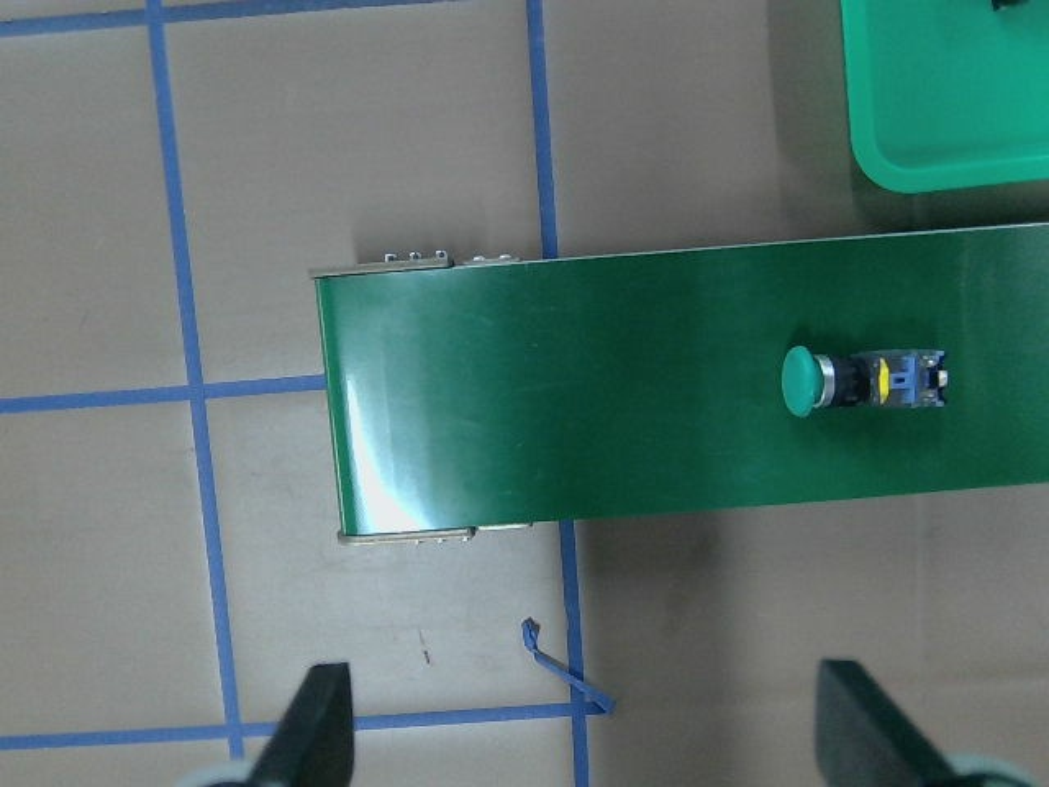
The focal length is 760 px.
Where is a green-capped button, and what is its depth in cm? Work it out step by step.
Pixel: (803, 377)
Endpoints: (803, 346), (803, 415)
Size in pixels = 415 - 346 = 69 px
Actual size ~ 3.8 cm
Distance from the camera = focal length * actual size / size in pixels = 760 * 3.8 / 69 = 41.9 cm
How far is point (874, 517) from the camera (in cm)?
51.0
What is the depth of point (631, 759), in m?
0.529
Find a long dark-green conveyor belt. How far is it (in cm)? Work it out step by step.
Pixel: (595, 386)
Endpoints: (682, 251), (701, 508)
Size in pixels = sqrt((701 - 682)**2 + (508 - 251)**2) = 258 px
Actual size ~ 14.6 cm
Distance from the camera = focal length * actual size / size in pixels = 760 * 14.6 / 258 = 43.0 cm
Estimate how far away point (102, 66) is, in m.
0.482
